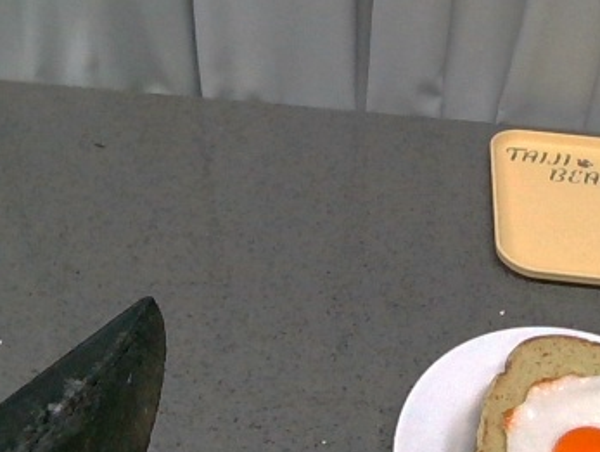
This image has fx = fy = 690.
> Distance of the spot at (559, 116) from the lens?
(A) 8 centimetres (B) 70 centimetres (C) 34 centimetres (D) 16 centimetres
(B)
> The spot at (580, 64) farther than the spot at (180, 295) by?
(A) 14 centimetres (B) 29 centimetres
(A)
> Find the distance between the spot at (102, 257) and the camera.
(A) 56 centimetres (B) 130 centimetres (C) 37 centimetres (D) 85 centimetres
(A)
